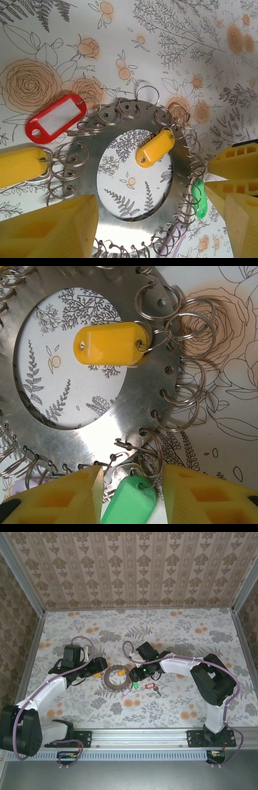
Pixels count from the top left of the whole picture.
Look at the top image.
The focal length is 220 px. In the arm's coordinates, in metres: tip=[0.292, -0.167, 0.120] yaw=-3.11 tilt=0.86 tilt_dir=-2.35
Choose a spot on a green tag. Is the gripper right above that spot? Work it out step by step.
Green tag: pixel (200, 199)
Where the gripper would land: (76, 177)
Offset right in the picture: about 0.149 m
Offset up in the picture: about -0.041 m
Picture right, in the arm's axes = (cos(yaw), sin(yaw)) = (cos(-3.11), sin(-3.11)) = (-1.000, -0.032)
Picture up, in the arm's axes = (-sin(yaw), cos(yaw)) = (0.032, -1.000)
Move = offset right * picture right + offset up * picture up = 0.149 * (-1.000, -0.032) + (-0.041) * (0.032, -1.000) = (-0.150, 0.036) m
Goal = tip + move = (0.292, -0.167) + (-0.150, 0.036) = (0.142, -0.131) m
Length of the move = sqrt((-0.150)^2 + 0.036^2) = 0.154 m
Lined up (within 0.02 m)? 0.154 >= 0.02, so no
